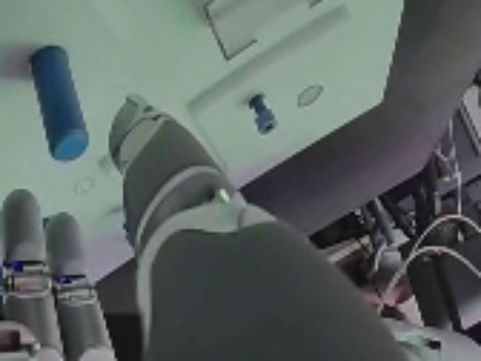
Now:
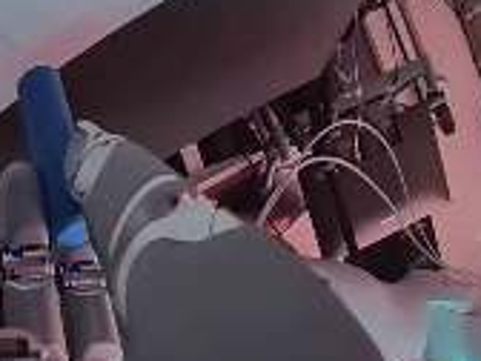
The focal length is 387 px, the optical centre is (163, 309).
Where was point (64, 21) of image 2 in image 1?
[260, 154]
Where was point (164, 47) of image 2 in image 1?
[312, 164]
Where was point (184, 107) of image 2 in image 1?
[316, 205]
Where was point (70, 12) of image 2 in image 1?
[265, 149]
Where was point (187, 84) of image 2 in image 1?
[321, 188]
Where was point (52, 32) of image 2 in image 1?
[252, 161]
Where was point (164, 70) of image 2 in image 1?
[308, 179]
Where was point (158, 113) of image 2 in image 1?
[297, 210]
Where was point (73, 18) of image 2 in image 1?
[265, 153]
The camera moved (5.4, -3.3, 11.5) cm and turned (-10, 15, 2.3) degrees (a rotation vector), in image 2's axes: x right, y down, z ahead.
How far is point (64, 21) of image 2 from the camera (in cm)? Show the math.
Match in image 1: (260, 154)
Lens distortion: too large to triangulate
Estimated depth ≈ 19.9 cm
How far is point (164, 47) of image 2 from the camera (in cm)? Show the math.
Match in image 1: (312, 164)
Lens distortion: too large to triangulate
Estimated depth ≈ 30.1 cm
